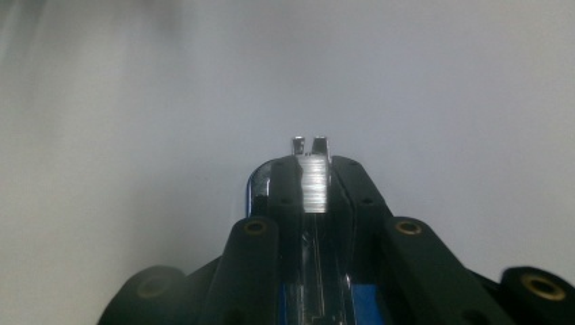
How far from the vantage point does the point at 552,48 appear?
0.655ft

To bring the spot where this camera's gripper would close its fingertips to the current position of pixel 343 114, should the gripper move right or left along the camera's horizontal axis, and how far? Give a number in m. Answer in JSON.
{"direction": "right", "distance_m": 0.025}

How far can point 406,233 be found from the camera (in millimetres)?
66

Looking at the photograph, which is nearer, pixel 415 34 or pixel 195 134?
pixel 195 134

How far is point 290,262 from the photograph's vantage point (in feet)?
0.261

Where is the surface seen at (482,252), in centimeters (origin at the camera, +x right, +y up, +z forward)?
(9.1, -4.2, 13.6)

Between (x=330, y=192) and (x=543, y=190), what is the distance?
13.4 cm

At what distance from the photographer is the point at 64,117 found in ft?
0.573

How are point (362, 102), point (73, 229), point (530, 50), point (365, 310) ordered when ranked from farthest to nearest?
point (530, 50) > point (362, 102) > point (73, 229) > point (365, 310)

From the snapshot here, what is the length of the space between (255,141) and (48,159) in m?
0.114

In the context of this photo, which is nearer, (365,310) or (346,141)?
(365,310)

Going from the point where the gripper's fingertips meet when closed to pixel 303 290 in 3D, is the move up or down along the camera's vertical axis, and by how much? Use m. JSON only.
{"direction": "down", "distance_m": 0.029}

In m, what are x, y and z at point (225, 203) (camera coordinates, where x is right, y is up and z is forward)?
(-0.031, -0.021, 0.148)

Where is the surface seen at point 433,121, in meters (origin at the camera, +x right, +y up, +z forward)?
(0.085, 0.024, 0.171)

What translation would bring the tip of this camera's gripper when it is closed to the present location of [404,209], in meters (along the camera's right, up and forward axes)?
(0.050, -0.017, 0.034)

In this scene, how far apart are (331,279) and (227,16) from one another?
0.203m

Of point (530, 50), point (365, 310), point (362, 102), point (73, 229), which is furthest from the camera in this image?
point (530, 50)

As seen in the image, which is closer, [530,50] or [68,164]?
[68,164]

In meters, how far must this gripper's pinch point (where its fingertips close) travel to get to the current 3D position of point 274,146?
0.056

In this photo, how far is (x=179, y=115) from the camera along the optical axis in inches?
6.87

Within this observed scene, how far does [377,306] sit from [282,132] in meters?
0.112

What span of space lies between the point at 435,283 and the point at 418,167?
0.116m

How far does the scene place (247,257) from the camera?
6.0 centimetres

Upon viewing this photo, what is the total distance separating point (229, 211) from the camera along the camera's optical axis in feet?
0.480

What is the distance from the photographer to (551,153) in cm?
16.1

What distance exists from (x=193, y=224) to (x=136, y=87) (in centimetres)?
10.1

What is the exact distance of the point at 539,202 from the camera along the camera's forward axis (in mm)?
148
